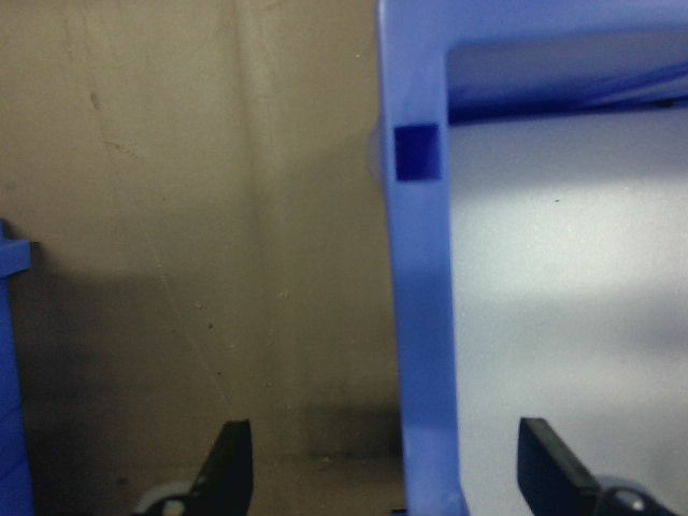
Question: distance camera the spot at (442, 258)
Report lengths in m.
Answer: 0.092 m

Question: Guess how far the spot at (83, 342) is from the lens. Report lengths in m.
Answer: 0.242 m

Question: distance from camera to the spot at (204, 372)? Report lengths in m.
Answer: 0.244 m

